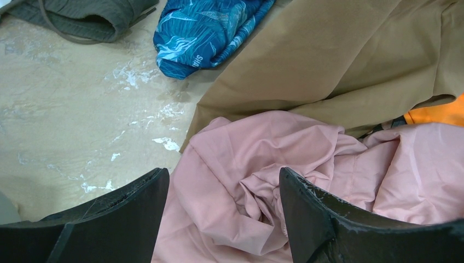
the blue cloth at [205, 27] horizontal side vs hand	left
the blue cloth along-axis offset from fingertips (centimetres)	23
